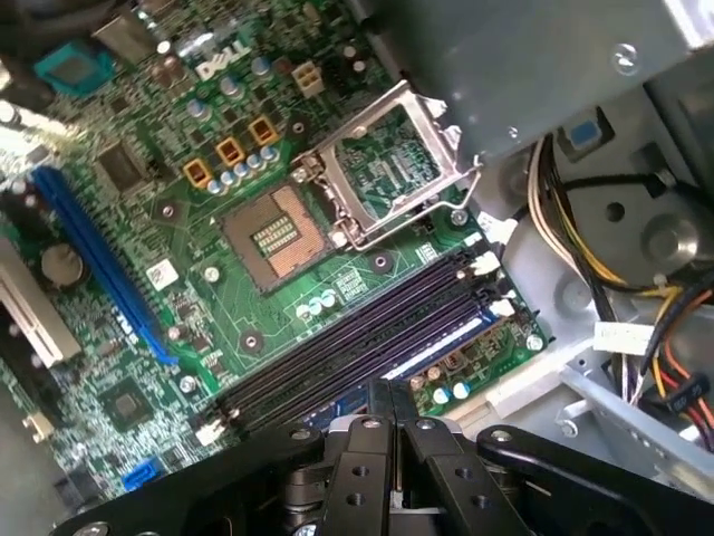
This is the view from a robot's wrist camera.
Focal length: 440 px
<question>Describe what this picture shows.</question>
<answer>A black robotic gripper is positioned over a green computer motherboard inside a metal case, with the processor socket open and cables on the right.</answer>
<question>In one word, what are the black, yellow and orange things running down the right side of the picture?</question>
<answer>Wires</answer>
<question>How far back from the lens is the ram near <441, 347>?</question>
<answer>Approximately 7.6 in.</answer>
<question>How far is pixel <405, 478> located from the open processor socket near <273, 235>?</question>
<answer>Approximately 5.3 in.</answer>
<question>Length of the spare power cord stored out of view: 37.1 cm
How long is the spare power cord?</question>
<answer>The spare power cord is 37.1 cm long.</answer>
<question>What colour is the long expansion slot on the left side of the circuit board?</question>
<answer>Blue</answer>
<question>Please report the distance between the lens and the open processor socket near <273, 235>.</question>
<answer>Approximately 8.4 in.</answer>
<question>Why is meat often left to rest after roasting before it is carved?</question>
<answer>Resting helps the meat hold on to its juices when it is cut.</answer>
